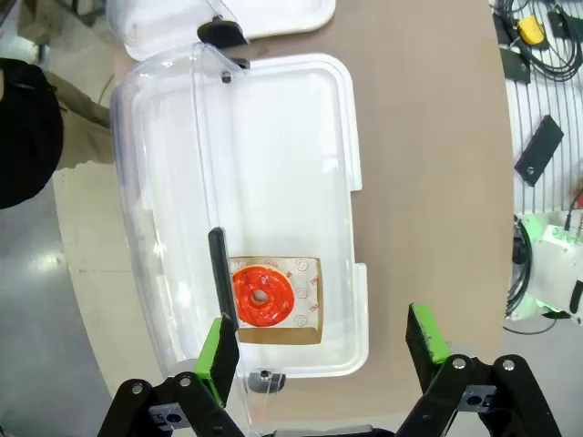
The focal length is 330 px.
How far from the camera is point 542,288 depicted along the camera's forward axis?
509 mm

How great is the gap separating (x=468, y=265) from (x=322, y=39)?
391 millimetres

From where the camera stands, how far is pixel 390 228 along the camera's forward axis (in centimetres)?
44.7

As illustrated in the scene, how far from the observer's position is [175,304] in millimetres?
309

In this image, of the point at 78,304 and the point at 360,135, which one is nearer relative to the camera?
the point at 360,135

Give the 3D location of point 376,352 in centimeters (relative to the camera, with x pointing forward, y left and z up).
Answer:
(48.6, -13.9, -20.8)

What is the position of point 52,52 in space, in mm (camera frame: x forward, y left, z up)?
(1287, 1297, 930)

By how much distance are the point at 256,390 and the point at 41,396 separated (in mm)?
2581

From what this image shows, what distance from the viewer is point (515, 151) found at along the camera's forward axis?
540 mm

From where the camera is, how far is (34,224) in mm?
1484

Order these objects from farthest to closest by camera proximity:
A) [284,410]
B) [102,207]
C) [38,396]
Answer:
[38,396]
[102,207]
[284,410]

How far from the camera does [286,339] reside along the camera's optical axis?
0.458 metres

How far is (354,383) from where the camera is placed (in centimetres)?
50.1

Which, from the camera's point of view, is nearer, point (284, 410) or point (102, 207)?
point (284, 410)

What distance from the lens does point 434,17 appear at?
1.244 feet

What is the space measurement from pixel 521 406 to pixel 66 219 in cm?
186.2

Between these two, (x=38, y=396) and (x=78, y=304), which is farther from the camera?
(x=38, y=396)

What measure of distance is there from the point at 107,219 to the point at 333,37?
4.650ft

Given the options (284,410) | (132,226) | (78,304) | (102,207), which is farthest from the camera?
(78,304)

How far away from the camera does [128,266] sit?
1.463 m

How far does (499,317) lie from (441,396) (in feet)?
1.664

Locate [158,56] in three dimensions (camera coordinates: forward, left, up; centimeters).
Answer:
(25.5, 11.8, 14.9)

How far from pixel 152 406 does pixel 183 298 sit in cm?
22.2
